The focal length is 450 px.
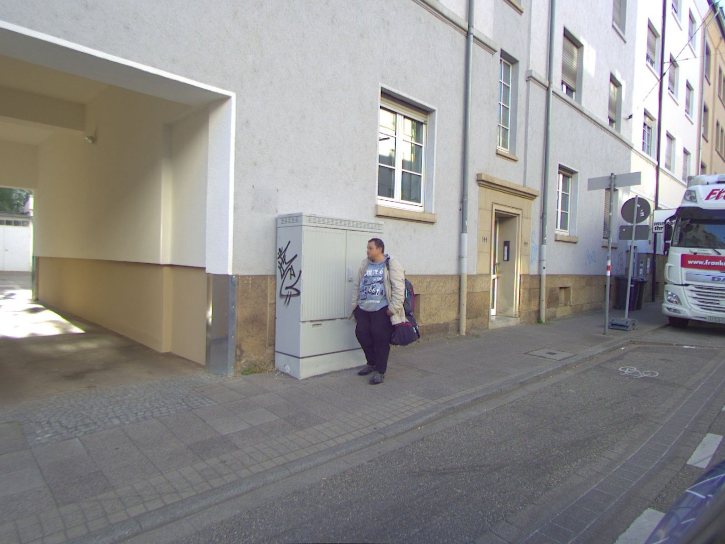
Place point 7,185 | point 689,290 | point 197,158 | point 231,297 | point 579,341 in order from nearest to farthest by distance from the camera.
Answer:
1. point 231,297
2. point 197,158
3. point 579,341
4. point 689,290
5. point 7,185

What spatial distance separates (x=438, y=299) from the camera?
7917 mm

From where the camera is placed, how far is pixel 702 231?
11.0 metres

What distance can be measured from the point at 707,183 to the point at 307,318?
1090cm

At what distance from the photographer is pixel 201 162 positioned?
5459 millimetres

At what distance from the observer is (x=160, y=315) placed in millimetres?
6283

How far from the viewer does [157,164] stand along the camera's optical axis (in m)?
6.14

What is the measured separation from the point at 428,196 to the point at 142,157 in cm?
465

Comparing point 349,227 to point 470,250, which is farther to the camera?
point 470,250

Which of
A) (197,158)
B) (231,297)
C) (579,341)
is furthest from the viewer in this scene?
(579,341)

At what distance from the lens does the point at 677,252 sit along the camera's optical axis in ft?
36.7

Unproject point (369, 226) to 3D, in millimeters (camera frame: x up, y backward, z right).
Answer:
(570, -5856, 96)

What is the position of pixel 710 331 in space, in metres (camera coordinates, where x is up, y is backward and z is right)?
(-1.33, -10.93, 8.08)

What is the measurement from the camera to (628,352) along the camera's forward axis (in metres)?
7.92

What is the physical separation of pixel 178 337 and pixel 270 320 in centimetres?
162

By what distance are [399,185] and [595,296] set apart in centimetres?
914

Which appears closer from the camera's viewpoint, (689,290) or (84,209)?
(84,209)

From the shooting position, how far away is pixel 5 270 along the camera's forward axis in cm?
2225

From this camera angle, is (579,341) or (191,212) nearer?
(191,212)

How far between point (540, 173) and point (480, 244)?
3.17m

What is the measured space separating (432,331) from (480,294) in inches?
64.8

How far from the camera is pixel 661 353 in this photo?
7.87m

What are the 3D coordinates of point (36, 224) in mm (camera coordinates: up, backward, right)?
(1264, -11970, -8991)
